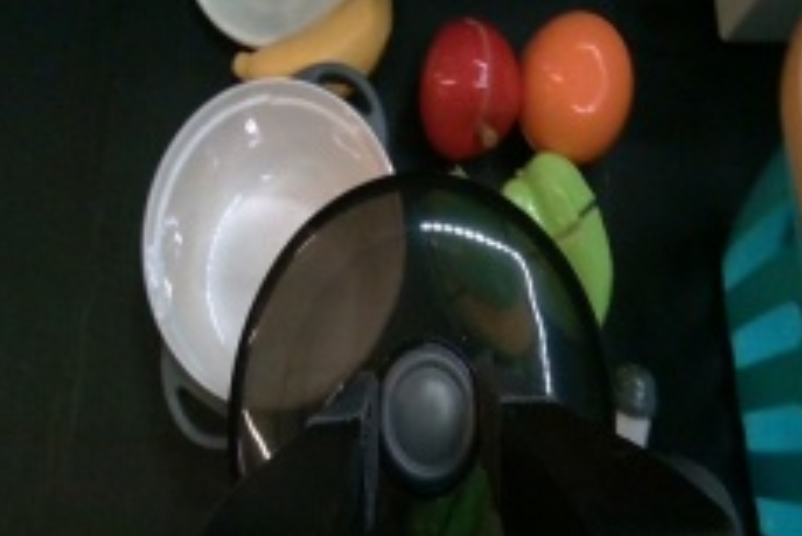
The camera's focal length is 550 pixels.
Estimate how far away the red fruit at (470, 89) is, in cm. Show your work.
Physical span ≈ 4.8 cm
Edge pixels: (422, 89), (520, 89)
Span in the image = 520 − 422 = 98 px
Depth = focal length × physical span ÷ span in the image = 550 × 4.8 ÷ 98 = 26.9 cm
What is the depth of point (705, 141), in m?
0.319
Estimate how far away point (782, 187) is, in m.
0.229
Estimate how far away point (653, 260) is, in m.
0.303
